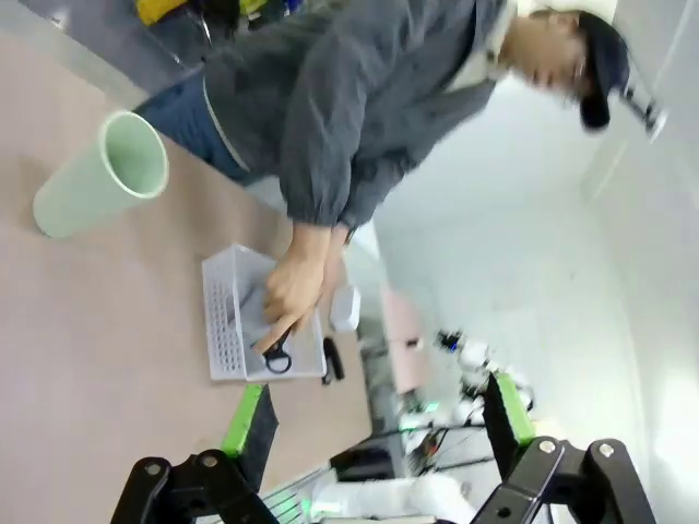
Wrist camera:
Tell me the distance from the camera to the spot at (688, 385).
=> about 1.97 meters
Find out if the spot at (128, 15) is farther than 3 meters from the camera
Reply YES or NO.
=> NO
What's the length of the vector from the spot at (686, 357) to the spot at (331, 356)?
=> about 2.55 meters
What depth would a depth sensor at the camera report for the spot at (379, 110)?
=> about 0.68 meters
Please determine whether the spot at (331, 356) is closer to the camera than the spot at (686, 357). Reply YES or NO.
=> YES
